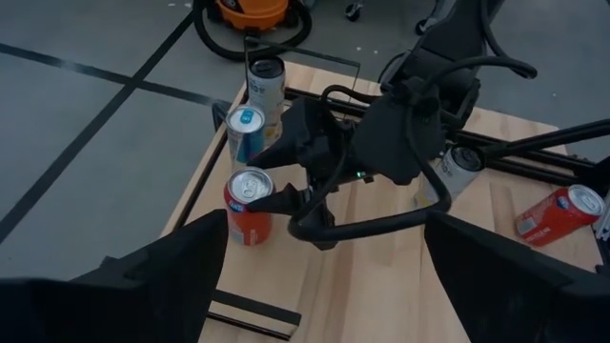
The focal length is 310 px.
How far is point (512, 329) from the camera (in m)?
0.07
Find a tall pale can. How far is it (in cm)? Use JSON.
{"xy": [265, 85], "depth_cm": 44.9}
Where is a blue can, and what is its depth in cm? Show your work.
Location: (246, 129)
Edge pixels: (228, 138), (264, 133)
Apparent span = sqrt((264 - 228)**2 + (138 - 133)**2) = 36 px
Real span ~ 5.0 cm
Depth = focal length * real span / apparent span = 310 * 5.0 / 36 = 43.1 cm
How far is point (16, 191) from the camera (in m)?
1.35
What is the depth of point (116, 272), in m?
0.06
